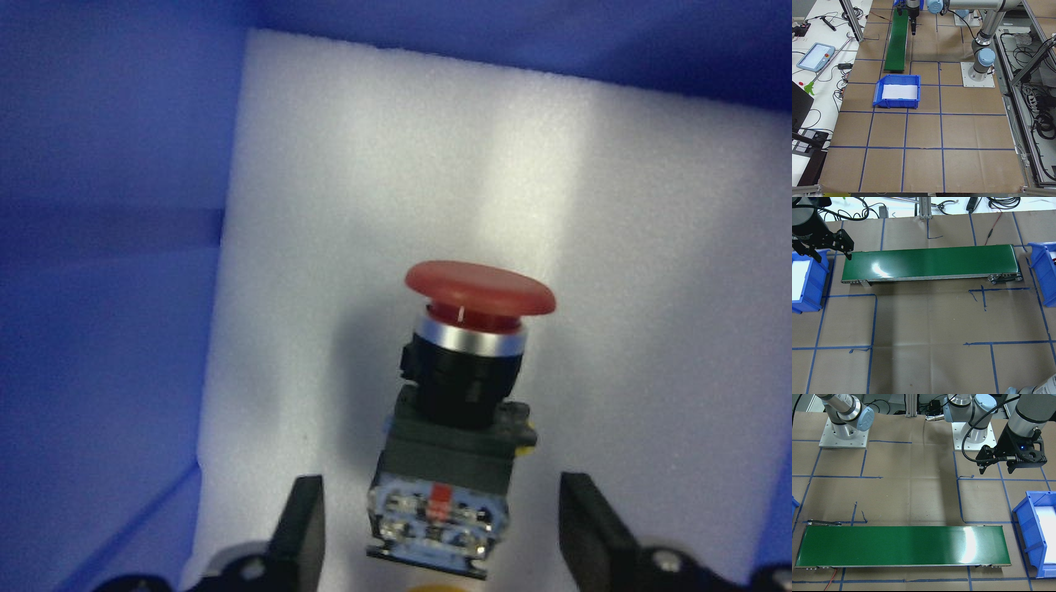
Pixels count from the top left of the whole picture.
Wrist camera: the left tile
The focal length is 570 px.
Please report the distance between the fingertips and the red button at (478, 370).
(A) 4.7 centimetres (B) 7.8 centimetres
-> A
